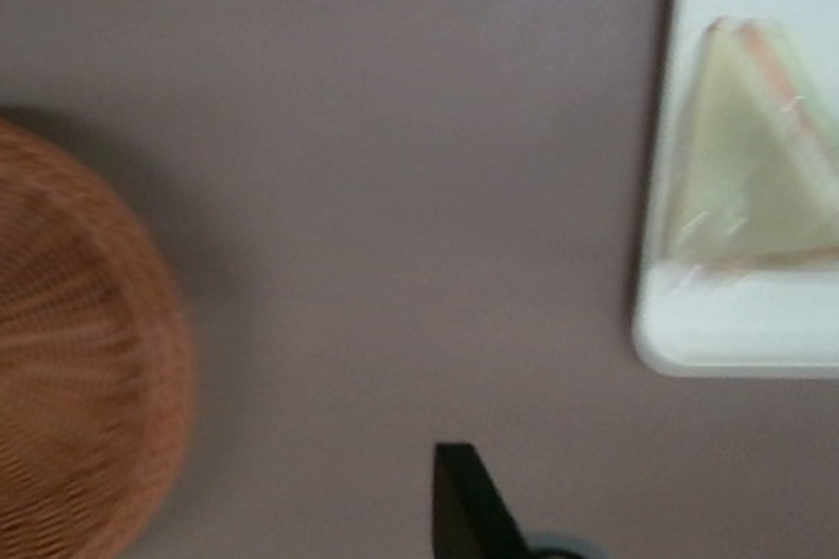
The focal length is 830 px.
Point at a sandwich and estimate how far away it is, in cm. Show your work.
Pixel: (771, 185)
Endpoints: (782, 26), (782, 266)
Span in pixels = 266 - 26 = 240 px
Actual span ≈ 14.5 cm
Depth = focal length × actual span / span in pixels = 830 × 14.5 / 240 = 50.1 cm
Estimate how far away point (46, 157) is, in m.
0.411
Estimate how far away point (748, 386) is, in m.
0.520
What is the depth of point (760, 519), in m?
0.537
